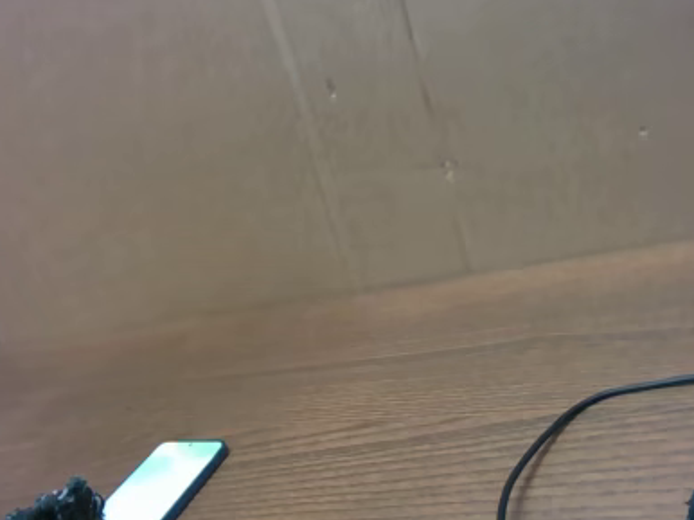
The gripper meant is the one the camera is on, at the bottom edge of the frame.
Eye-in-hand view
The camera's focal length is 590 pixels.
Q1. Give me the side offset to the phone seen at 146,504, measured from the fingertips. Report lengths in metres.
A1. Laterally, the phone seen at 146,504 lies away from the gripper tips by 0.191 metres to the left.

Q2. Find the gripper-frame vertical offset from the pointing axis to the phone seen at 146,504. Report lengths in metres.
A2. For the arm to point straight at the phone seen at 146,504, its up/down shift in the tool frame is 0.242 metres down.

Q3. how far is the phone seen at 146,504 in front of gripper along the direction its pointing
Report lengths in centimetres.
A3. The gripper's remaining advance to be level with the phone seen at 146,504 is 25.6 centimetres.

